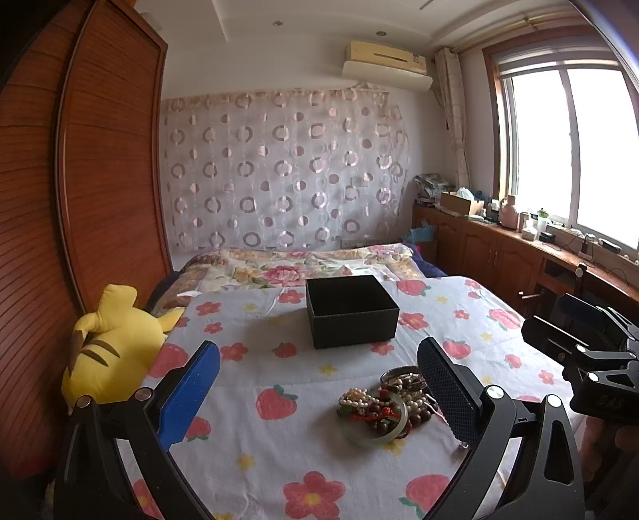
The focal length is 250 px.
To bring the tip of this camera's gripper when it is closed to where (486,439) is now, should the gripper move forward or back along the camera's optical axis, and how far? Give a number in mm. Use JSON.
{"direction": "back", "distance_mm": 88}

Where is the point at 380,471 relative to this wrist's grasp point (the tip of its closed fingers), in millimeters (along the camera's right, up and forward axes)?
(58, -154, 41)

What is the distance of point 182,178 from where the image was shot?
1851mm

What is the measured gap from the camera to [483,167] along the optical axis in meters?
1.681

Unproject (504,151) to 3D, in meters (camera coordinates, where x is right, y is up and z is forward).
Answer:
(1.565, 1.019, 1.439)

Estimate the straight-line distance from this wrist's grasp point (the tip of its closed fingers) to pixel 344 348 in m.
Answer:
0.237

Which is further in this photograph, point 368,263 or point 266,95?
point 266,95

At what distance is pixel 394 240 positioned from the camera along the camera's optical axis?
94.19 inches

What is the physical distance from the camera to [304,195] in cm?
212.1

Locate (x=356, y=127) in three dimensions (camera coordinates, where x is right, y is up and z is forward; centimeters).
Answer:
(33.8, 131.0, 193.1)

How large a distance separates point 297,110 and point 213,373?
7.376 ft

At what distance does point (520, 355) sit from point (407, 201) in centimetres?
222.5

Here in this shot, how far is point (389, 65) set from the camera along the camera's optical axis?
1544 millimetres

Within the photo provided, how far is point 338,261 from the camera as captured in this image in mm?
1429

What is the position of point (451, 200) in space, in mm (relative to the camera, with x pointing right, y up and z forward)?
(1092, 586, 1750)

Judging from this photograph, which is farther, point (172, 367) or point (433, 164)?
point (433, 164)

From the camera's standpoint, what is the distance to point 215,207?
2017 millimetres

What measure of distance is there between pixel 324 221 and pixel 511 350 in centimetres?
204.7

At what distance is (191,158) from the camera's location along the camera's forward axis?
5.915ft

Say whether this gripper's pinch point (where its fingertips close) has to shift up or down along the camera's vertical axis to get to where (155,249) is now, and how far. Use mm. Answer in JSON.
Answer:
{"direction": "up", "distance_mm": 153}

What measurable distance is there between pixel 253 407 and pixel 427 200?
7.632 feet

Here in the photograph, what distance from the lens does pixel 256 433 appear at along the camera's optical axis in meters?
0.215

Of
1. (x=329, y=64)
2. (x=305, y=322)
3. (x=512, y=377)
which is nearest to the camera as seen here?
(x=512, y=377)

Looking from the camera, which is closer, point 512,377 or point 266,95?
point 512,377

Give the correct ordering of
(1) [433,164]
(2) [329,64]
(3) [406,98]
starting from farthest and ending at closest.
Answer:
1. (1) [433,164]
2. (3) [406,98]
3. (2) [329,64]

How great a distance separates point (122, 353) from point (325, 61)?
98.68 inches

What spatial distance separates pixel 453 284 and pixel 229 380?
521 millimetres
